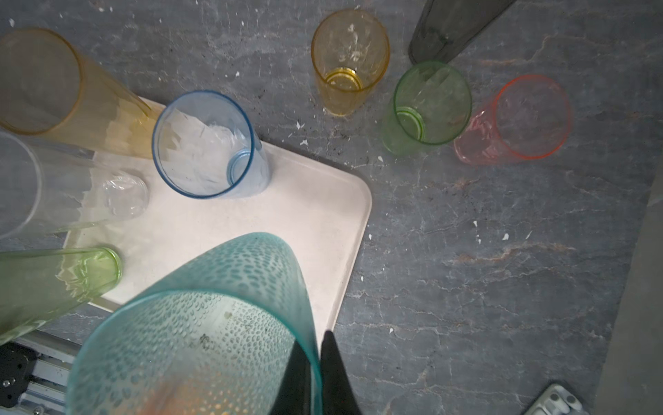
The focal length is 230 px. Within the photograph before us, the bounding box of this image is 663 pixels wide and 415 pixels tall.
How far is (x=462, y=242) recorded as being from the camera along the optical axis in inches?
13.14

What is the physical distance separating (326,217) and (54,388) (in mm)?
443

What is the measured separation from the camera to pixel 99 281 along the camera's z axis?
0.290 meters

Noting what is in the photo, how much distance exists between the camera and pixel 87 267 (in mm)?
277

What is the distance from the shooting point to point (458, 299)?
33.2 cm

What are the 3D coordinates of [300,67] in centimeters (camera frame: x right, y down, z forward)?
(-2.8, -18.9, 33.5)

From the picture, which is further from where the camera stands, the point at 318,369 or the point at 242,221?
the point at 242,221

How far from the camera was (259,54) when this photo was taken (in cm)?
33.5

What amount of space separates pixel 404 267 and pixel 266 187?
0.731 ft

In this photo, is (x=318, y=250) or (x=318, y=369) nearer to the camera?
(x=318, y=369)

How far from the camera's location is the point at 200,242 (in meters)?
0.327

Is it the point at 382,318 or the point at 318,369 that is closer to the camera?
the point at 318,369

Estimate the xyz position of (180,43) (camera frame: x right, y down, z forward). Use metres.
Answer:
(-0.199, -0.222, 0.334)

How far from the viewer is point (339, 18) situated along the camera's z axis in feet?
0.821

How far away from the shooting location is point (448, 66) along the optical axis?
0.246 meters

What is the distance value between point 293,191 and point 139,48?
294 mm

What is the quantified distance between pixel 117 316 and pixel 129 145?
256 mm
